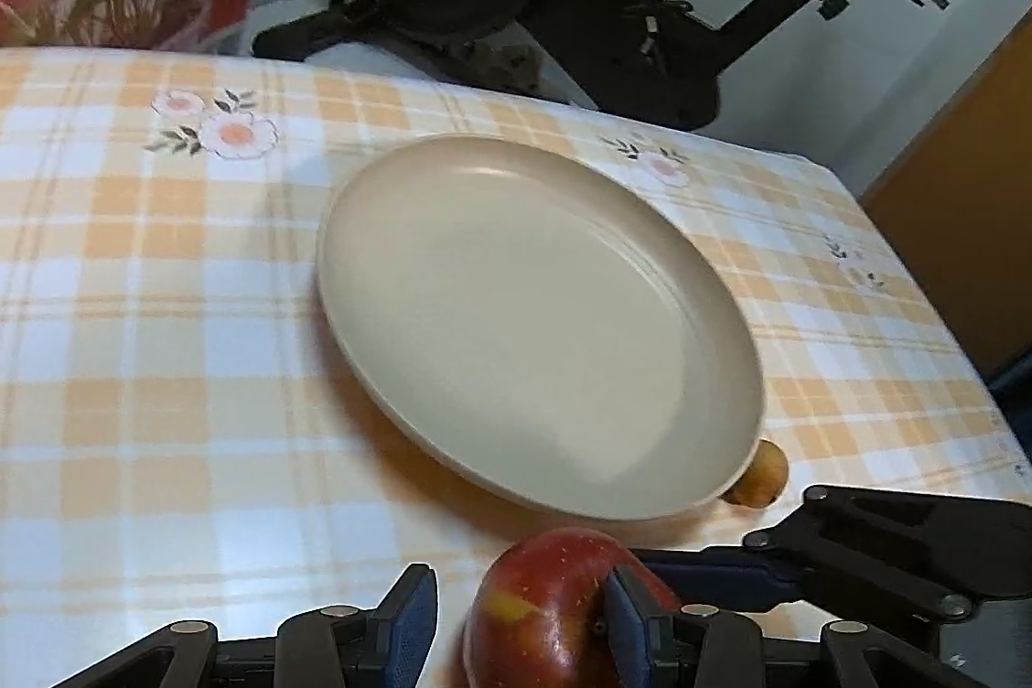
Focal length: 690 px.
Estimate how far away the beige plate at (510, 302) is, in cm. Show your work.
Physical size ≈ 19.2 cm
Edges: (333, 202), (750, 456)
Apparent size = √((750 - 333)² + (456 - 202)²) = 488 px
Depth = focal length × physical size / apparent size = 690 × 19.2 / 488 = 27.1 cm
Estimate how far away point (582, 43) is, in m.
1.098
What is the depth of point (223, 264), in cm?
24.1
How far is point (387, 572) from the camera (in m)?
0.206
